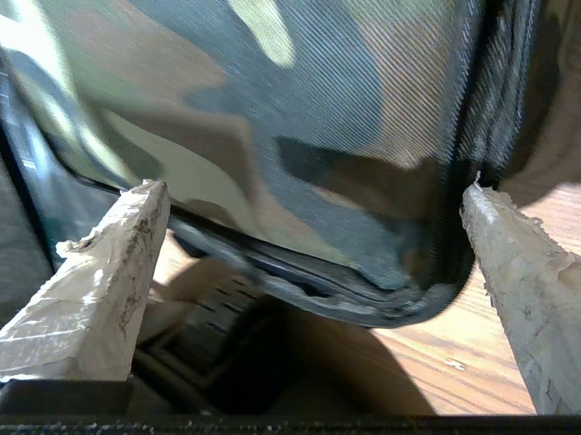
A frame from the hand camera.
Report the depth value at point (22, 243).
about 681 mm
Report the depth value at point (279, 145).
about 170 mm
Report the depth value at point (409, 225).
about 155 mm
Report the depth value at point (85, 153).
about 269 mm
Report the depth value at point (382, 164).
about 146 mm
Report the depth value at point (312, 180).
about 171 mm
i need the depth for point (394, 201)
about 153 mm
